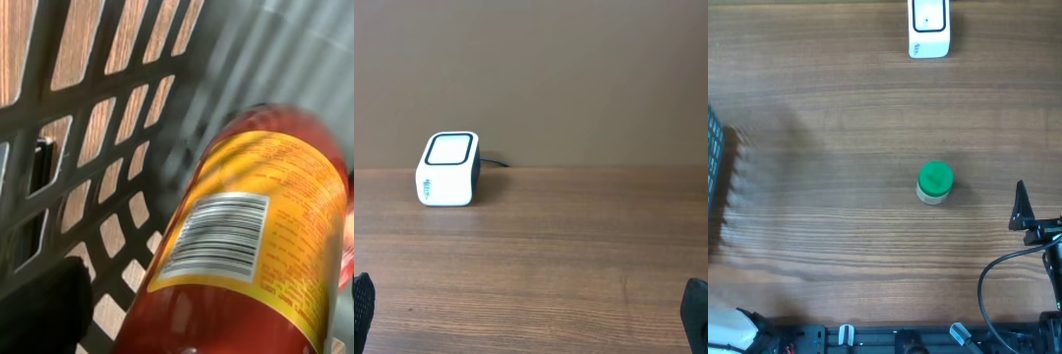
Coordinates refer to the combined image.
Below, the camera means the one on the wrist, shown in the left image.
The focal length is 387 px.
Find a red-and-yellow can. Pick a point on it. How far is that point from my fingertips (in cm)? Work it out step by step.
Where the fingertips would meet: at (224, 277), depth ~ 9.5 cm
Red-and-yellow can: at (250, 247), depth ~ 9.1 cm
Forward = object depth - fingertip depth = 9.1 - 9.5 = -0.4 cm
Right of the fingertips ~ 0.6 cm
Down from the fingertips ~ -0.8 cm
Distance = sqrt(forward**2 + right**2 + down**2) = sqrt((-0.4)**2 + 0.6**2 + (-0.8)**2) = 1.1 cm
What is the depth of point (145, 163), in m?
0.187
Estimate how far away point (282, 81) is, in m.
0.176
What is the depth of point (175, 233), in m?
0.105
